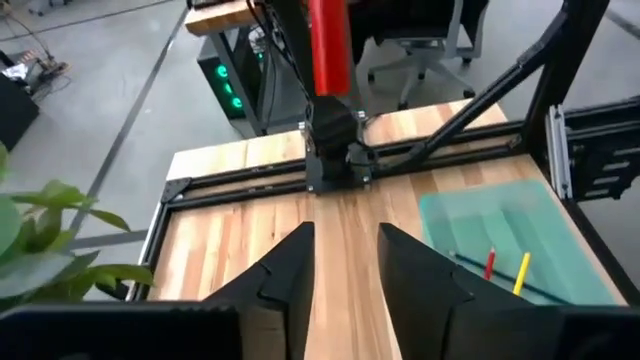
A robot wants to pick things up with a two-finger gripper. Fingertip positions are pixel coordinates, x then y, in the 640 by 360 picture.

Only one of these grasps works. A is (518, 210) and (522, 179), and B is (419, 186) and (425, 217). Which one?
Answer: A

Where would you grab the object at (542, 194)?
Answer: [[532, 223], [582, 241]]

